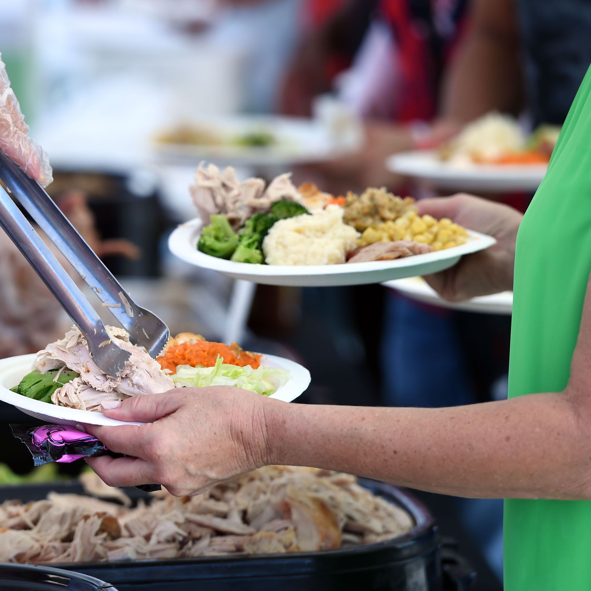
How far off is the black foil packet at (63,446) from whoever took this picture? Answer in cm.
About 87.6 cm.
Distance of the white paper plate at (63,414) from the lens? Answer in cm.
About 86.8 cm.
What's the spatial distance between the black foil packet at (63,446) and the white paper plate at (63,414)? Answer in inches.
Best guess: 1.0 in.
